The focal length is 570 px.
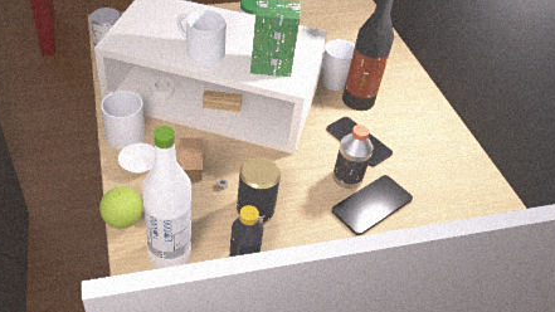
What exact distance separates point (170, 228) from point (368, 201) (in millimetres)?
421

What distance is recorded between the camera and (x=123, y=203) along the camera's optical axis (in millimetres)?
996

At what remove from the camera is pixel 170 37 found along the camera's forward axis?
120.1 cm

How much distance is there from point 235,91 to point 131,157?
11.86 inches

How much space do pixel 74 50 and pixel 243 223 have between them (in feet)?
6.83

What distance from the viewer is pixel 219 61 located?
3.805ft

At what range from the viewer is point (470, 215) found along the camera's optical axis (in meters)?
1.16

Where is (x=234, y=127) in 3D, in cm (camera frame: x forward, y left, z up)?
(123.1, 9.5, 6.1)

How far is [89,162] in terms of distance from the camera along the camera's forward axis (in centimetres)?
220.9

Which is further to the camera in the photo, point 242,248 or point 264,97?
point 264,97

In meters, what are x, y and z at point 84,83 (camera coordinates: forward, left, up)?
(2.529, 0.881, 0.328)

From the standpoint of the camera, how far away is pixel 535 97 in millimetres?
1117

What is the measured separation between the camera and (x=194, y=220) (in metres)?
1.07

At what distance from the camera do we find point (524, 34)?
3.674 feet

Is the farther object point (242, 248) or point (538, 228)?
point (242, 248)

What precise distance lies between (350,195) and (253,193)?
0.23 meters
